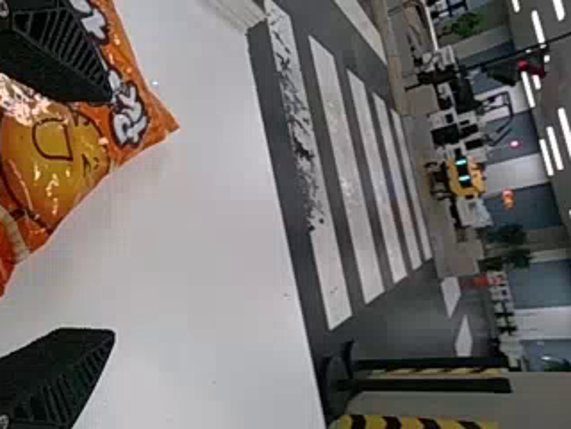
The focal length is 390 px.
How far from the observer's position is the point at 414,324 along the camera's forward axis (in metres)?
4.218

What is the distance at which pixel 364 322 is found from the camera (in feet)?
9.627

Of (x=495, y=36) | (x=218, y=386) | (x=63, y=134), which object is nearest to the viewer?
(x=63, y=134)

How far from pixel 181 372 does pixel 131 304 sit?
0.276 feet

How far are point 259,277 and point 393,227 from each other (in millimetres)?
3941

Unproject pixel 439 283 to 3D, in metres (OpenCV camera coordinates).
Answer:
(2.306, 1.035, 5.994)

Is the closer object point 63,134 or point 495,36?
point 63,134

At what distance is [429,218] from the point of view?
20.326ft

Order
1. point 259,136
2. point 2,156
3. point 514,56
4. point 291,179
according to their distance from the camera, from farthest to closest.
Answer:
1. point 514,56
2. point 291,179
3. point 259,136
4. point 2,156

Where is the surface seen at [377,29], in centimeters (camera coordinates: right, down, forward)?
(142.5, -289.0, 613.5)

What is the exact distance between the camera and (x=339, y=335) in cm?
250.5

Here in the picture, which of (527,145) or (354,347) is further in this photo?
(527,145)

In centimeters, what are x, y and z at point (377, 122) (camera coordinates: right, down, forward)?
(107.7, -108.8, 466.5)

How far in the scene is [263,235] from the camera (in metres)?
0.528

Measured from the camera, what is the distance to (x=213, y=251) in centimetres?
43.2

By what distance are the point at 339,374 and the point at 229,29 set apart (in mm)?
2124

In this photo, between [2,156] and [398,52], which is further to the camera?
[398,52]

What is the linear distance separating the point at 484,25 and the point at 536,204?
5.431 m

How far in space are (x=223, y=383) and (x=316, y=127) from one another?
2.658m

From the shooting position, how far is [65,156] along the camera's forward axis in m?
0.231

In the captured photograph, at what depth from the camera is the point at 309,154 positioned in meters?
2.690

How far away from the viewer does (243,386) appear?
426mm

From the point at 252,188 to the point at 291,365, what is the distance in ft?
0.802
